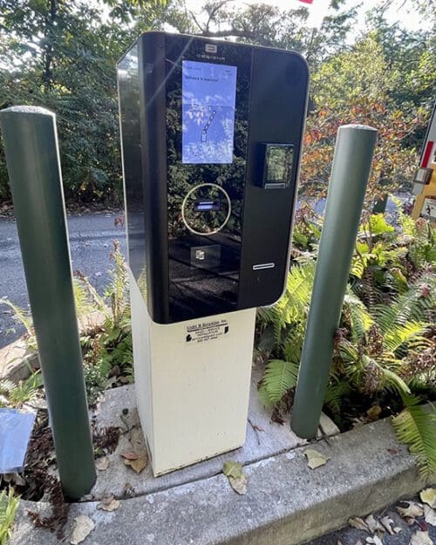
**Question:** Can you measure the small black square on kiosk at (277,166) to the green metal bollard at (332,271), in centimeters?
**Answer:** Somewhere around 45.5 cm.

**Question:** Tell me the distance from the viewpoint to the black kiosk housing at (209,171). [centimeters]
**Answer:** Maybe 116.4 cm.

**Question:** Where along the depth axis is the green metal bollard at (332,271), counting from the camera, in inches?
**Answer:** Maybe 58.2 in.

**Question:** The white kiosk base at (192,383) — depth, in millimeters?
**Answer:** Roughly 1443 mm from the viewpoint.

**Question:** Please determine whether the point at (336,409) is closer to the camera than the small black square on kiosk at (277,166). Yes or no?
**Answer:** no

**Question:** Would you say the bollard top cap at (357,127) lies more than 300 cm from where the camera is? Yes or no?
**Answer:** no

